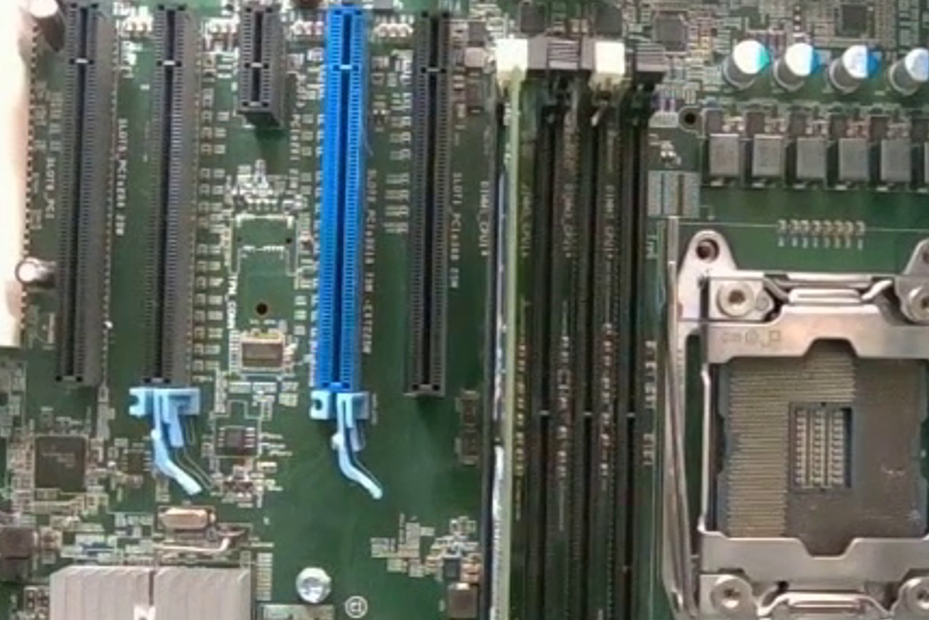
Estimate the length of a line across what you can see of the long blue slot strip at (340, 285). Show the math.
True span ~ 10.9 cm
Edge pixels: (332, 10), (347, 476)
Span in pixels = sqrt((347 - 332)**2 + (476 - 10)**2) = 466 px
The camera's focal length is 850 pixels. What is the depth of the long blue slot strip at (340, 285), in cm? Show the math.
Distance from the camera = focal length * true span / span in pixels = 850 * 10.9 / 466 = 19.9 cm
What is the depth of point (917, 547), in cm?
20.3
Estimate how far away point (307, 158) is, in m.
0.207
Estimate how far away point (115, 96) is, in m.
0.206
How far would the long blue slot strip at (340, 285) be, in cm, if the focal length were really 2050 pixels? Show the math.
Distance from the camera = focal length * true span / span in pixels = 2050 * 10.9 / 466 = 48.0 cm
